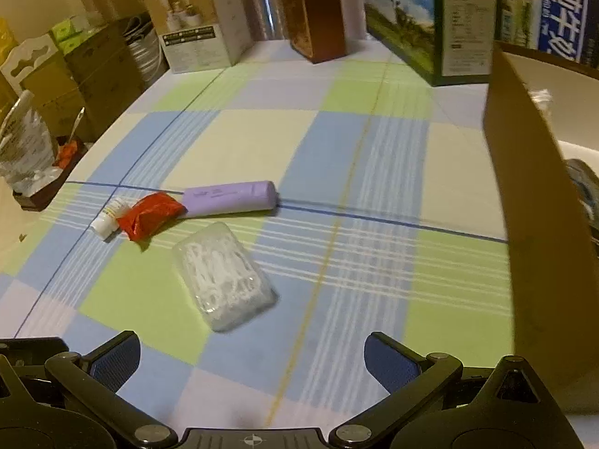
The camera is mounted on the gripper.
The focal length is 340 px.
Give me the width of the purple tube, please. 3.0 centimeters
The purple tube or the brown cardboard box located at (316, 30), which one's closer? the purple tube
